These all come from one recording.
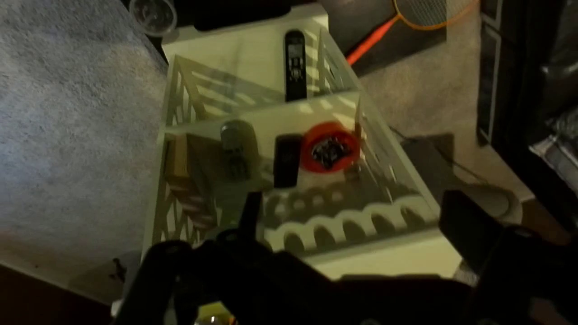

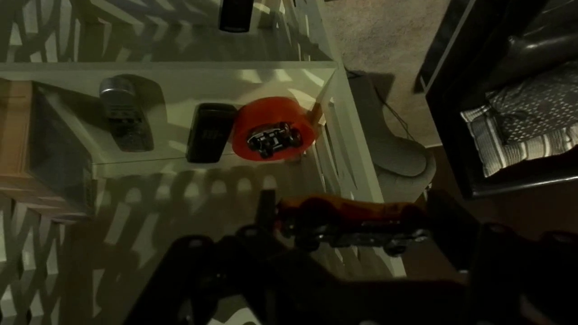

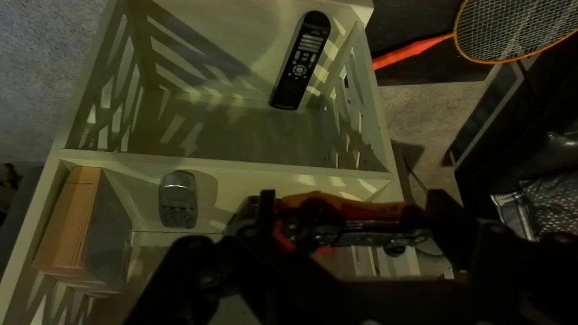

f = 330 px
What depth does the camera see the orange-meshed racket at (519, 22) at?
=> about 67.6 cm
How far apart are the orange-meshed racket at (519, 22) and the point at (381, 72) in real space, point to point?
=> about 28.3 cm
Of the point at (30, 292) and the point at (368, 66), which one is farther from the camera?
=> the point at (368, 66)
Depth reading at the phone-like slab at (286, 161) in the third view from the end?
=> about 68.4 cm
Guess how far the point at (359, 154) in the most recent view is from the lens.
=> about 51.0 cm
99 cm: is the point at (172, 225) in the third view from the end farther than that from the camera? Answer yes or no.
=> no
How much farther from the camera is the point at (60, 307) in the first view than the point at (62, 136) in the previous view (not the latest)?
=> 173.1 cm
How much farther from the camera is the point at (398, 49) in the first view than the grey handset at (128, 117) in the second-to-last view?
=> 61.7 cm
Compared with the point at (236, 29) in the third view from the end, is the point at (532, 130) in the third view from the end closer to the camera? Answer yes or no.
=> no
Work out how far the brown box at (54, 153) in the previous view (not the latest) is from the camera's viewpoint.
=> about 37.1 cm
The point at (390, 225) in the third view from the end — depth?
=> about 42.7 cm
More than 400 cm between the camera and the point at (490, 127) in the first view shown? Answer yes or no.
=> no
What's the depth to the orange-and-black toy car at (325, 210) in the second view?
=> about 15.5 cm
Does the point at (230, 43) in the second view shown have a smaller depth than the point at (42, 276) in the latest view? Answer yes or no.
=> no
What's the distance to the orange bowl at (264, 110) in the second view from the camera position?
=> about 42.9 cm
